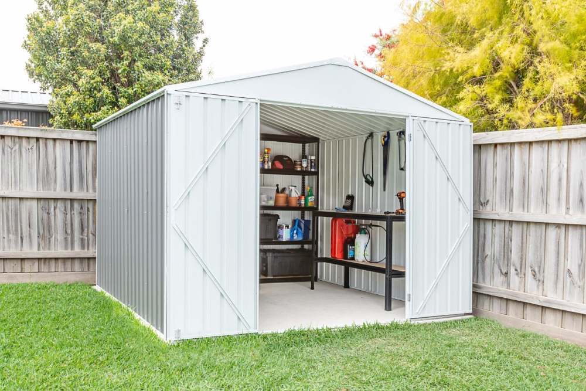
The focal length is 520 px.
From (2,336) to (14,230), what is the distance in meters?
2.58

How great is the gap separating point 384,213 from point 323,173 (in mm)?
1790

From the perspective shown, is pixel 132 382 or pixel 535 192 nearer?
pixel 132 382

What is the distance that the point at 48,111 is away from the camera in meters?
11.9

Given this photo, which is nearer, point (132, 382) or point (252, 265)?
point (132, 382)

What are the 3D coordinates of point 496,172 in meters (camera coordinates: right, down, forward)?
(2.19, -0.25, 5.56)

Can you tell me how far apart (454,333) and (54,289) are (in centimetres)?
466

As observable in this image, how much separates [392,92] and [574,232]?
7.20 ft

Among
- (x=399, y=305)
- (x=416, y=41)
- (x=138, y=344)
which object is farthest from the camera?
(x=416, y=41)

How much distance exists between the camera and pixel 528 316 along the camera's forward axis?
5.22 m

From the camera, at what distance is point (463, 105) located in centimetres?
856

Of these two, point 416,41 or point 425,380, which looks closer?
point 425,380

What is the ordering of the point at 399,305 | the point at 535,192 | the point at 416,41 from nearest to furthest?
the point at 535,192 → the point at 399,305 → the point at 416,41

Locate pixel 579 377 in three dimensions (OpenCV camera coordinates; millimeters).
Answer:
(2131, 1352, 3848)

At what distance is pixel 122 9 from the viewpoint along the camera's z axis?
12039mm

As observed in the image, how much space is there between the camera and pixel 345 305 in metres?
6.09

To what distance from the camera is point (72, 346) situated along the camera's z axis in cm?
412

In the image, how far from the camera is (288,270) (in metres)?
7.73

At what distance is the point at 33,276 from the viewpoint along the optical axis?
21.9 feet

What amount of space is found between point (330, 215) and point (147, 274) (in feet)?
9.07

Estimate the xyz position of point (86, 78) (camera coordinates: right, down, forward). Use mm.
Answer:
(-4325, -2442, 10820)

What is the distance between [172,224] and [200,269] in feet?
1.51

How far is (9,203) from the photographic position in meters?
6.52
